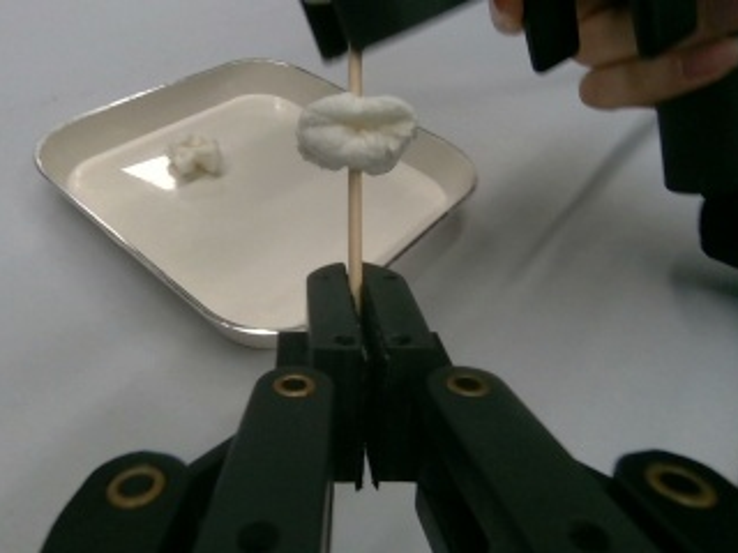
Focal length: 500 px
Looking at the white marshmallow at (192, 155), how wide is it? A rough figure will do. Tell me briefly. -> About 2 cm across.
